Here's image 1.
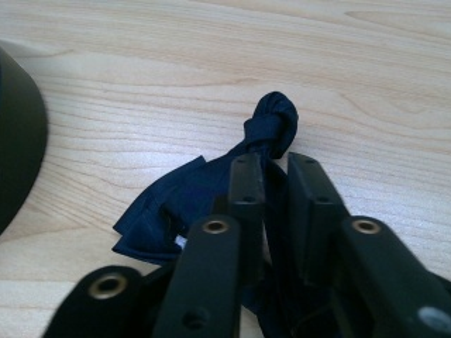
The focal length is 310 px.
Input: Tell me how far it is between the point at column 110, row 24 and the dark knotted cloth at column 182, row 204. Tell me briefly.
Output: Looks like 0.144 m.
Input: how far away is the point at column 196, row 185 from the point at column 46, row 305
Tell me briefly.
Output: About 0.077 m, straight-line.
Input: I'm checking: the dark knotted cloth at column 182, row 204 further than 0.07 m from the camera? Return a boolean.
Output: True
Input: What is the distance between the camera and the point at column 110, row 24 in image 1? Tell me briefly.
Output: 0.195 m.
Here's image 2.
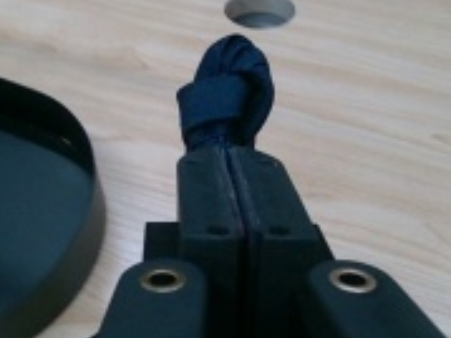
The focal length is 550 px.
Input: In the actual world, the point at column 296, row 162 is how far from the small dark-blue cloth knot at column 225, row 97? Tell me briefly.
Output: roughly 0.160 m
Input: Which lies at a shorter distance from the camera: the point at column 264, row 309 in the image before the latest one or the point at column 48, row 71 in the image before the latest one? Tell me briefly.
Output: The point at column 264, row 309 in the image before the latest one, I think.
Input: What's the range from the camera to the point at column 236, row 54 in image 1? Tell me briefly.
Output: I'd say 0.172 m.
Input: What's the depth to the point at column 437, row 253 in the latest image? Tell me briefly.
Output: It's about 0.252 m away.
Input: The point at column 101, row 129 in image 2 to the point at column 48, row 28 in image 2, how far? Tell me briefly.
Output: ~0.117 m
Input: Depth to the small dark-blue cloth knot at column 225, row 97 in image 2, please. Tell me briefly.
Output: Looks like 0.133 m.
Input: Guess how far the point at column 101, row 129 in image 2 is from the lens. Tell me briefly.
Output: About 0.305 m.
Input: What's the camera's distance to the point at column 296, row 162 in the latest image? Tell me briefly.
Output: The depth is 0.288 m.
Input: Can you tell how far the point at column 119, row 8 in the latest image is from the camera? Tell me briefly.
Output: Depth: 0.392 m.
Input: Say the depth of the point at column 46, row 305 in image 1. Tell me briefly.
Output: Depth: 0.125 m.
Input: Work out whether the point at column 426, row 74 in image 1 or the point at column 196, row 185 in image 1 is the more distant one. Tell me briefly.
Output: I think the point at column 426, row 74 in image 1.
